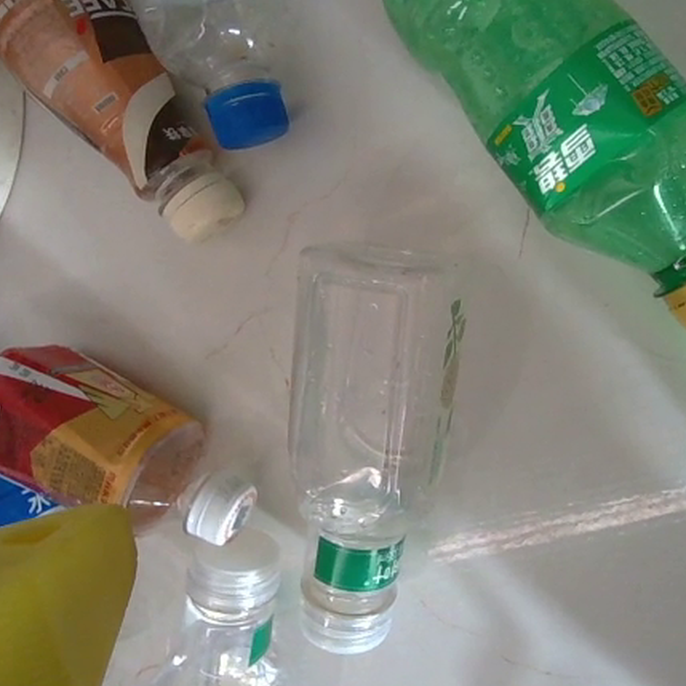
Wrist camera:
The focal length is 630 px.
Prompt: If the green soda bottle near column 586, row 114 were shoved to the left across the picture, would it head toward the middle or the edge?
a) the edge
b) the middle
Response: b)

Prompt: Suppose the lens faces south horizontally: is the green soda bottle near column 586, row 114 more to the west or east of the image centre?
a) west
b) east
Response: a)

